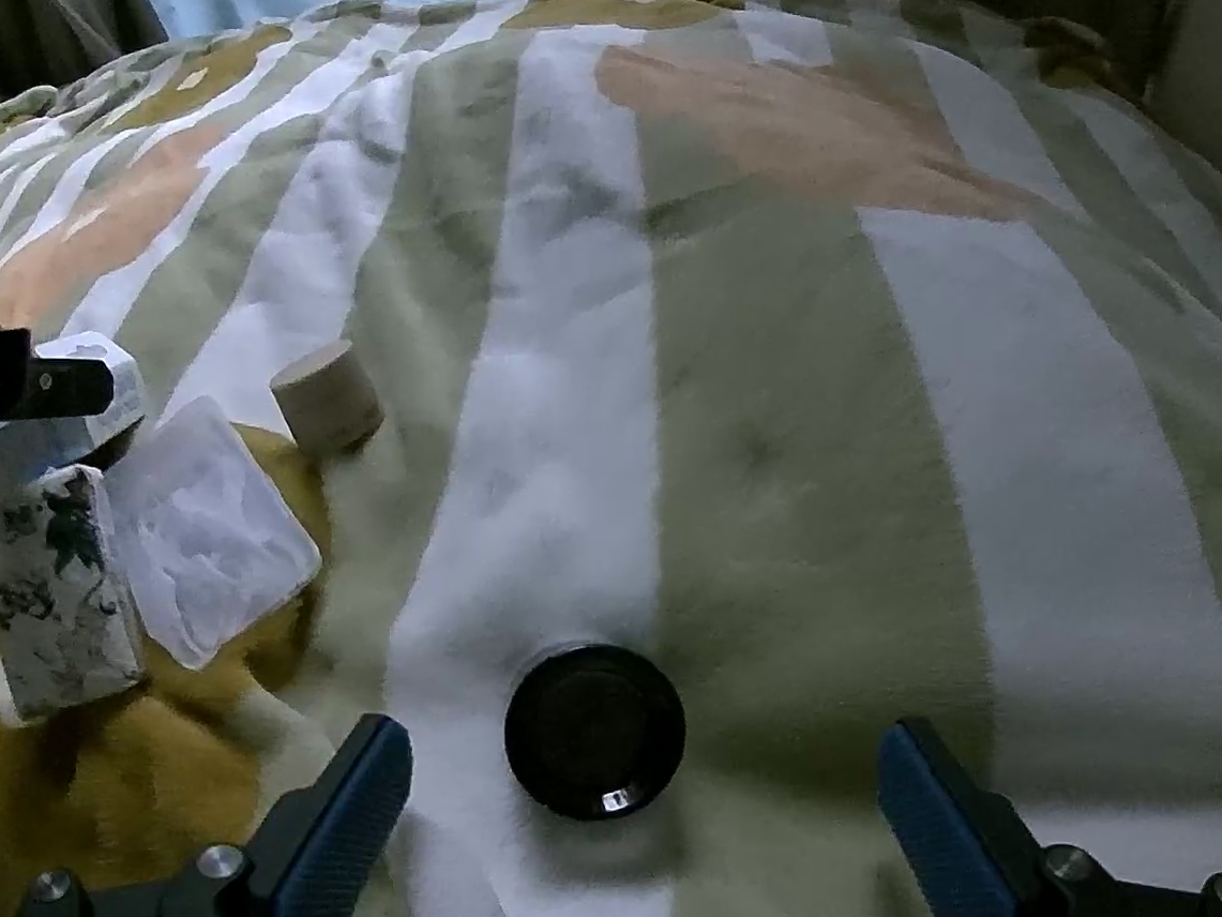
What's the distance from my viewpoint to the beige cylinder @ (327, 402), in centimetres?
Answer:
about 19.0 centimetres
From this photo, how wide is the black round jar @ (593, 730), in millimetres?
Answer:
about 36 millimetres
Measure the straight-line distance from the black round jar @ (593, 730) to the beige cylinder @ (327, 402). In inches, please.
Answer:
about 5.5 inches
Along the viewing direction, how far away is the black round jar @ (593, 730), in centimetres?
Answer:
about 12.3 centimetres
